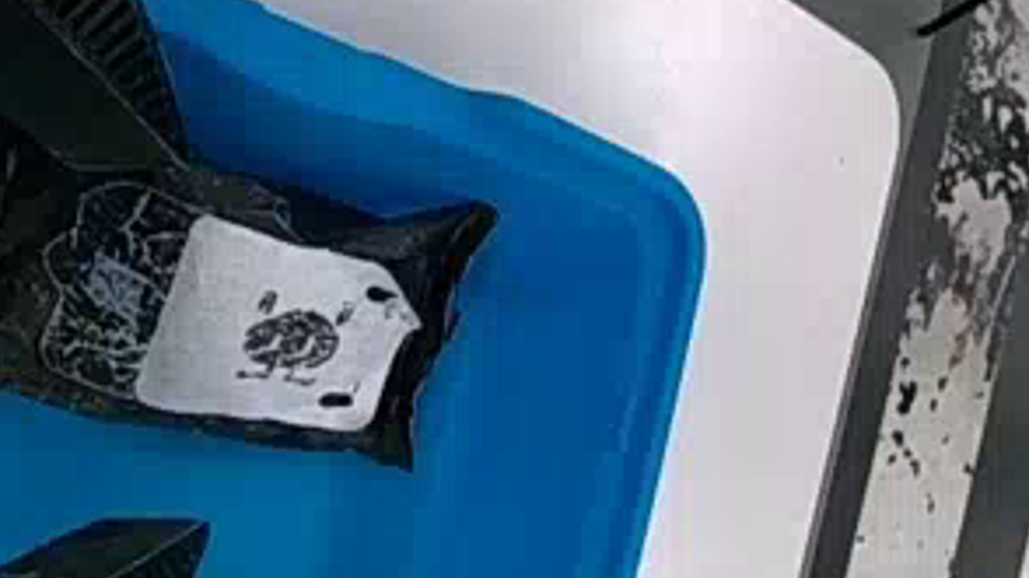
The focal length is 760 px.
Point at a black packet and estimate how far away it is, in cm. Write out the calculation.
Pixel: (180, 299)
Endpoints: (170, 424), (222, 173)
Span in the image = √((222 - 170)² + (424 - 173)²) = 256 px
Real span ≈ 6.6 cm
Depth = focal length · real span / span in the image = 760 · 6.6 / 256 = 19.6 cm
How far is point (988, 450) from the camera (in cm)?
184.2
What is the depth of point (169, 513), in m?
0.225
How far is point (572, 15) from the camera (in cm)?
27.4
